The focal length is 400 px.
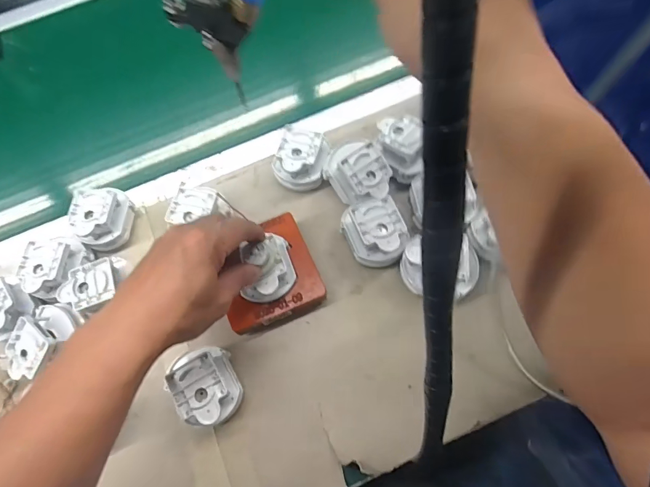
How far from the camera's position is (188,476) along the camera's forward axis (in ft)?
1.154

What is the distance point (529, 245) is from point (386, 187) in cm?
21.1

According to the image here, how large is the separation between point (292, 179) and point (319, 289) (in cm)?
13.0

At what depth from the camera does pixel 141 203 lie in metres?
0.464

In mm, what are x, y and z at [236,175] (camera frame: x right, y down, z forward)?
(-110, -83, 481)

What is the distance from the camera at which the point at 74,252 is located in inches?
15.90

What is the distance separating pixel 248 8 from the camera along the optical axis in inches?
8.26

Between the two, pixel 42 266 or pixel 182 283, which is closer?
pixel 182 283

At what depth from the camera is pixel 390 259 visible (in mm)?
412

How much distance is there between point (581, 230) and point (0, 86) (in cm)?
87.7

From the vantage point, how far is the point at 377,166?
424mm

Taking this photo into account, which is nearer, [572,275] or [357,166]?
[572,275]

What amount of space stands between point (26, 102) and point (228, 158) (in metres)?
0.533

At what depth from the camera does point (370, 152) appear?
1.381ft

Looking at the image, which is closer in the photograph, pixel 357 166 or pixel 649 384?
pixel 649 384

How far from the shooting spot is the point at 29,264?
1.264ft

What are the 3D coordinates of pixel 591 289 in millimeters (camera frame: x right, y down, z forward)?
(135, 23, 216)

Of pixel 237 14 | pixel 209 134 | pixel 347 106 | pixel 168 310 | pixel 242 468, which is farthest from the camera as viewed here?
pixel 209 134

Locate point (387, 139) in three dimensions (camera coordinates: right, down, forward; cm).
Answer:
(6.5, -11.0, 43.2)

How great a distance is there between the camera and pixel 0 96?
68.2 cm

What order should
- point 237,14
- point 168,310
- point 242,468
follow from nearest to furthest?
point 237,14 < point 168,310 < point 242,468

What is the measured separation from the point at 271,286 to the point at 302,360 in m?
0.083

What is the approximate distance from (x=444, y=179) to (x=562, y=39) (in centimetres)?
50.0
